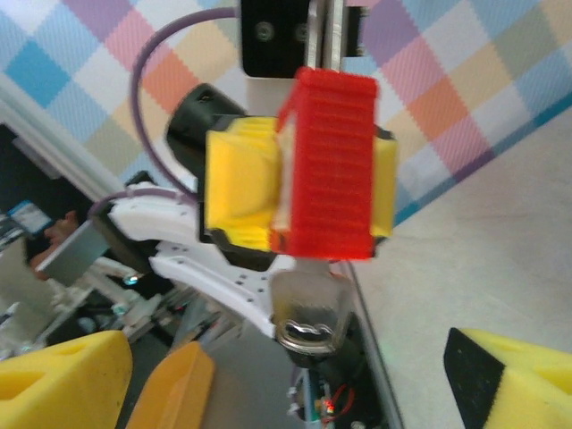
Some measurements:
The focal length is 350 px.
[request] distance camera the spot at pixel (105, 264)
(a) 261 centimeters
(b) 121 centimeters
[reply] b
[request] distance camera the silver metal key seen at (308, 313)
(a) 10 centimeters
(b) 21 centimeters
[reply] a
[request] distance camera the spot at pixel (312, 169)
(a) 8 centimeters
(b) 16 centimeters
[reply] a
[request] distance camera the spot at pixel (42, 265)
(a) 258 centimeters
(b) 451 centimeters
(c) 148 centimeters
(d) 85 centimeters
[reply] d
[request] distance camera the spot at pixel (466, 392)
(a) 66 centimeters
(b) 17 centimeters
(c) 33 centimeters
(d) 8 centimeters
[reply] d
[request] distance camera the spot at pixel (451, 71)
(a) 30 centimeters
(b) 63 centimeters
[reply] b
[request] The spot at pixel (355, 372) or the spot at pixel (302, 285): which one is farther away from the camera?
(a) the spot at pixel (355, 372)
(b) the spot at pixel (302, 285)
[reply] a
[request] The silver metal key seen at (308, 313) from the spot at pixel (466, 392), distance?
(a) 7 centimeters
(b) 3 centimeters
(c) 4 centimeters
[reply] c
